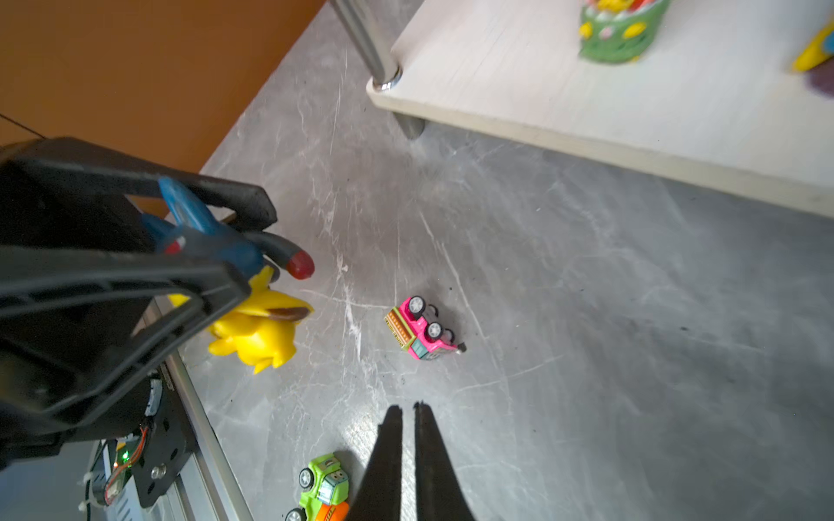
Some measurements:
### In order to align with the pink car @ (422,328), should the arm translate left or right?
right

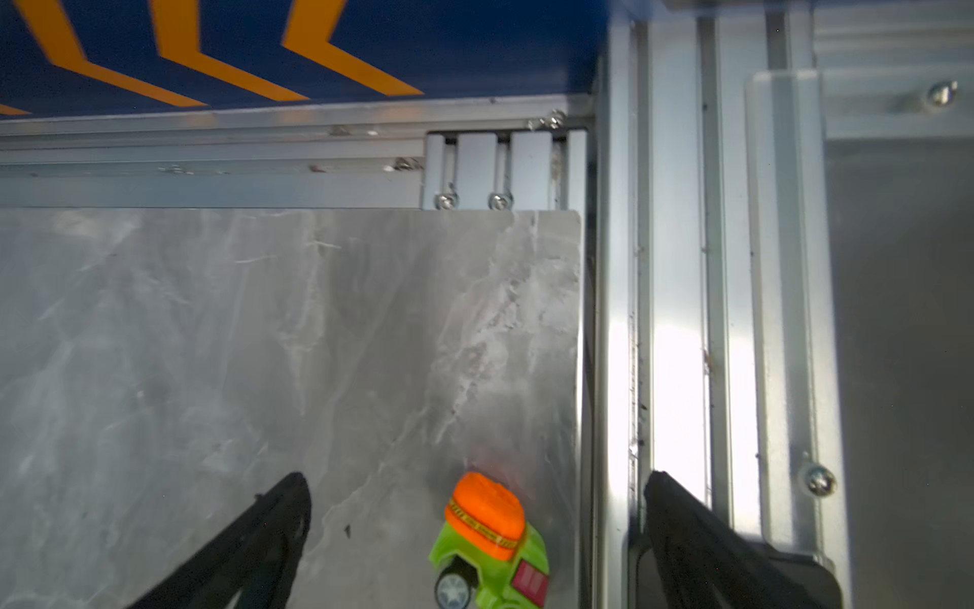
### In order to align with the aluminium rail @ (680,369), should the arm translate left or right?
right

